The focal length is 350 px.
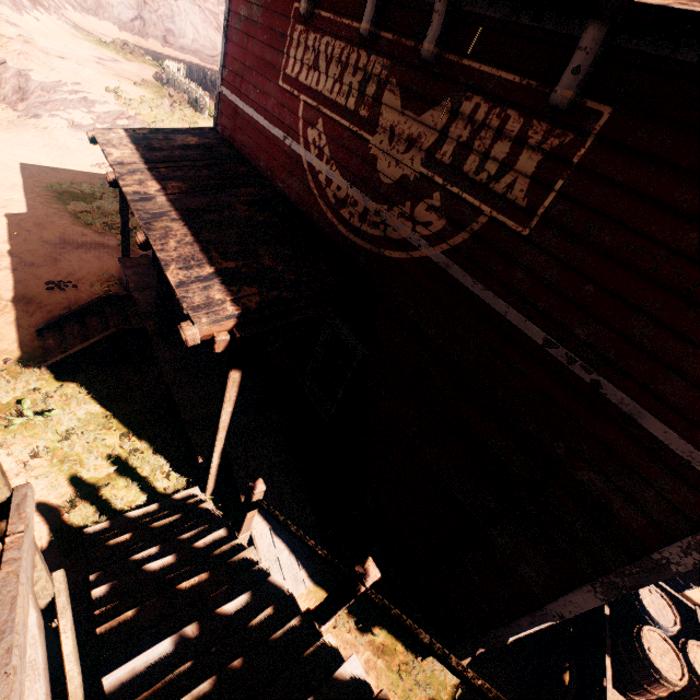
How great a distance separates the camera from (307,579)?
5559 millimetres

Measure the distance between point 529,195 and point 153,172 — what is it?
5.85 meters

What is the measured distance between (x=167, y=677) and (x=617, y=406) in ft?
13.8

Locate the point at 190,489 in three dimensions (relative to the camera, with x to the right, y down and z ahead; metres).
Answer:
(-2.65, 2.33, 5.84)

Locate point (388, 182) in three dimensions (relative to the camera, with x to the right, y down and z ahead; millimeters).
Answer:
(475, -2052, 4277)

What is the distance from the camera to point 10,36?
16203 millimetres

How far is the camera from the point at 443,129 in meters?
3.61

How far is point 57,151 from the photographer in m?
13.3

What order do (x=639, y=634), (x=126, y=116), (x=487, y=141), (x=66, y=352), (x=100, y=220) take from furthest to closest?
1. (x=126, y=116)
2. (x=100, y=220)
3. (x=66, y=352)
4. (x=639, y=634)
5. (x=487, y=141)

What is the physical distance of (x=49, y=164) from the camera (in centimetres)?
1257

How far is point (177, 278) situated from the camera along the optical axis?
4.09 meters

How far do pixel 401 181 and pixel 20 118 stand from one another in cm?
1903

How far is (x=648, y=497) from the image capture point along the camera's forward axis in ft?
9.02

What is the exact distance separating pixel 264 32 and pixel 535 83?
5.14 metres

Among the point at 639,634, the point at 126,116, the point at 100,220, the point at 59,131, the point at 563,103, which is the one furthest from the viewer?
the point at 126,116

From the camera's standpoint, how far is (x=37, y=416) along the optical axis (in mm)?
5891

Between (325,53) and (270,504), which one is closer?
(325,53)

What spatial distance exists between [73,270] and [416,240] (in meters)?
9.29

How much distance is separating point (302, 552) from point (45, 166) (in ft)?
50.7

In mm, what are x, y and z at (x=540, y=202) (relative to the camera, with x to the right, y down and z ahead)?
(1648, -1270, 3021)

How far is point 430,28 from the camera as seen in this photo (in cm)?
344

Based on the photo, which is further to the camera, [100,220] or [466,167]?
[100,220]

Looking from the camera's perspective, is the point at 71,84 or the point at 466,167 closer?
the point at 466,167
